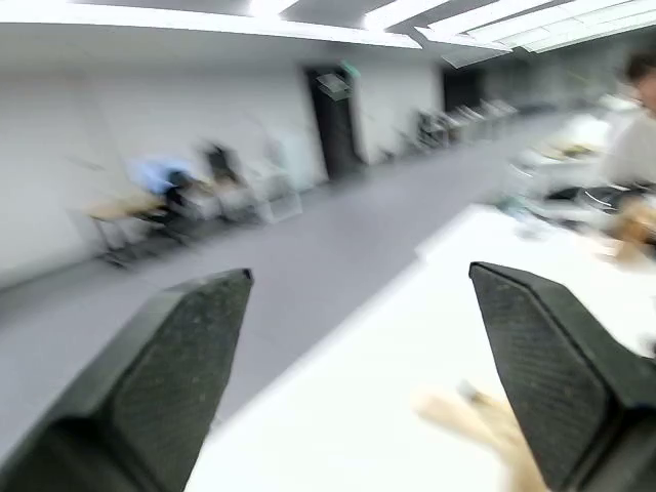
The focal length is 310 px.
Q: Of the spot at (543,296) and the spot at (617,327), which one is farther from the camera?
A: The spot at (617,327)
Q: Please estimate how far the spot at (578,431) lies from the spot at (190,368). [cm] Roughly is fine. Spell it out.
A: Seven centimetres
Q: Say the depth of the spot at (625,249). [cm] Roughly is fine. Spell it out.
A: Sixty-five centimetres
